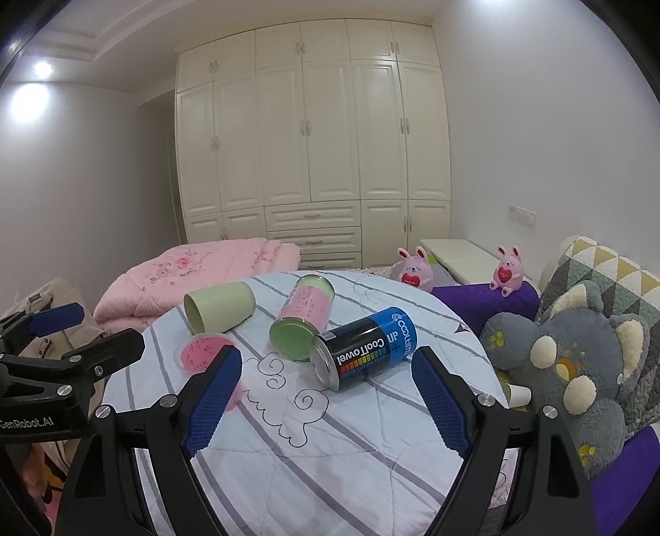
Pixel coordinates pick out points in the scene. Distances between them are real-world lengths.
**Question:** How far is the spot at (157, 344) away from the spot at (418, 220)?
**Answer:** I get 2068 millimeters.

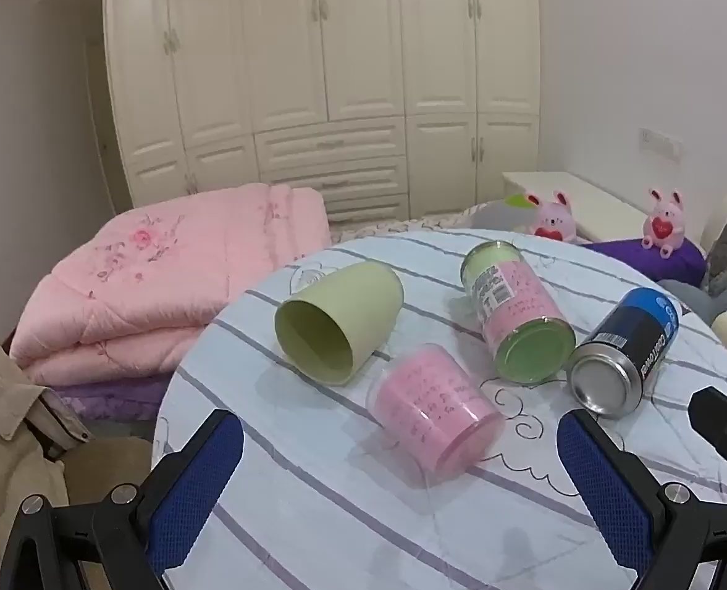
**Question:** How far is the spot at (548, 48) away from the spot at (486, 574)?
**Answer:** I get 2229 millimeters.

